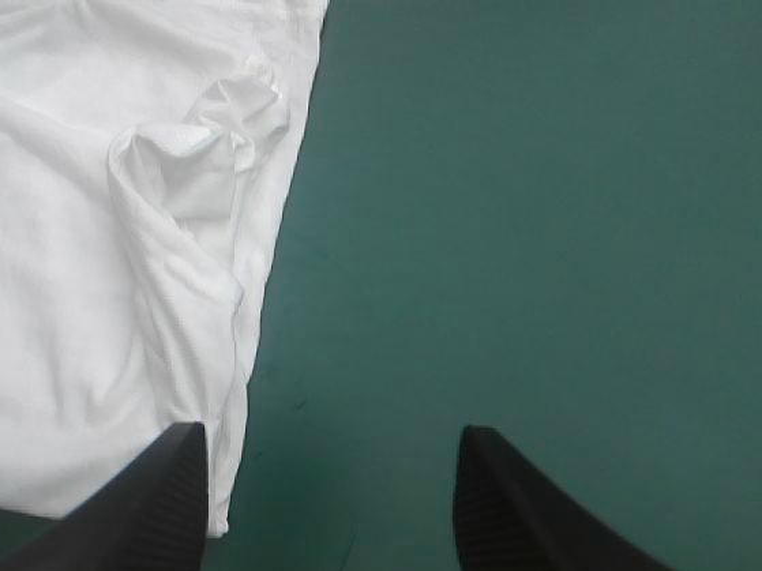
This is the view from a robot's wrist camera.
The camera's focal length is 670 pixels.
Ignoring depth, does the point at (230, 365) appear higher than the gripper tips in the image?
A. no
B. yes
B.

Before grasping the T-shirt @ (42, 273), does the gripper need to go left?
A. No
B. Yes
B.

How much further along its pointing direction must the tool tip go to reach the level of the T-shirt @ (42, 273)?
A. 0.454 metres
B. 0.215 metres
B.

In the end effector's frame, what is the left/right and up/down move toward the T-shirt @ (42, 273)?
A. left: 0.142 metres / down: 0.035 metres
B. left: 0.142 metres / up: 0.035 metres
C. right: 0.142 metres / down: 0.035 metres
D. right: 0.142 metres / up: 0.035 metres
A.

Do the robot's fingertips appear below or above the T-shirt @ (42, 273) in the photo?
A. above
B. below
B.

